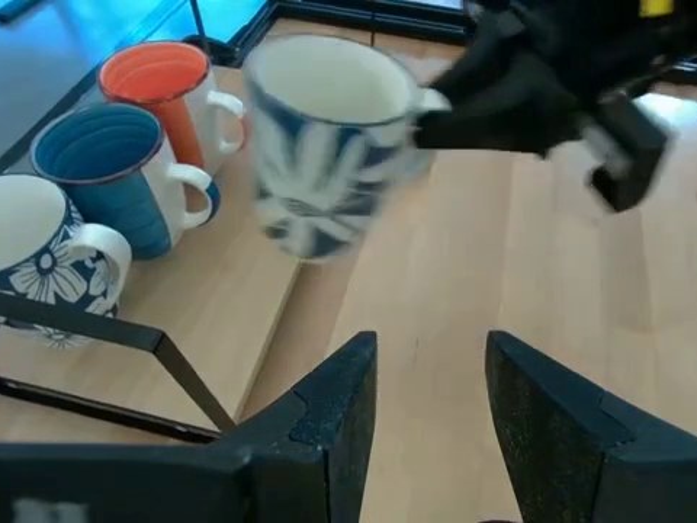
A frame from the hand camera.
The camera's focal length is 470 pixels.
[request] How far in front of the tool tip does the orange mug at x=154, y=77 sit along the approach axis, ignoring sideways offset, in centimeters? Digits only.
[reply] 33.3
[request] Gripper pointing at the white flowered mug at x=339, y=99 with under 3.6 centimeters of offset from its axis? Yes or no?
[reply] no
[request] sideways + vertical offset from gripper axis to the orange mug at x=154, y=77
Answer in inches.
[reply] 8.2 to the left; 2.8 up
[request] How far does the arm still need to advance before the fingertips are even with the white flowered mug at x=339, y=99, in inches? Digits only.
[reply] 7.0
